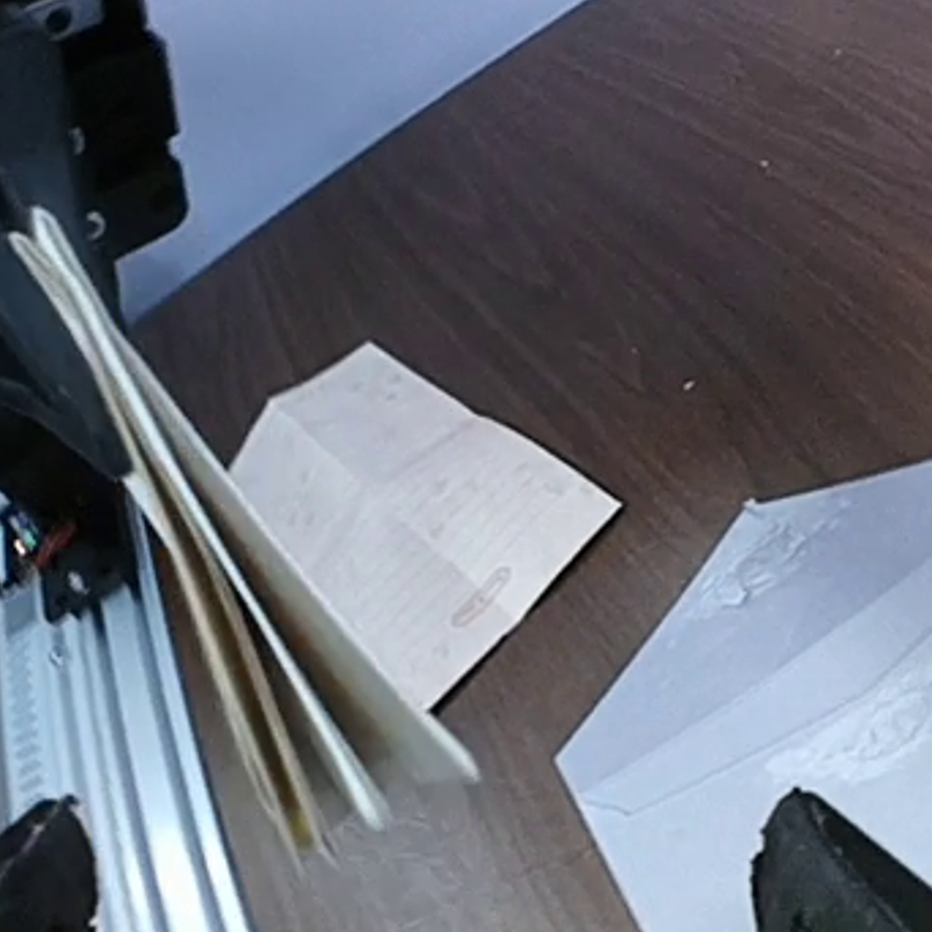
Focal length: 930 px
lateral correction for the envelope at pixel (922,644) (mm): 179 to the right
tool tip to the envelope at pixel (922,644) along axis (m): 0.159
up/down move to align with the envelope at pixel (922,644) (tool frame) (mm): 117 down
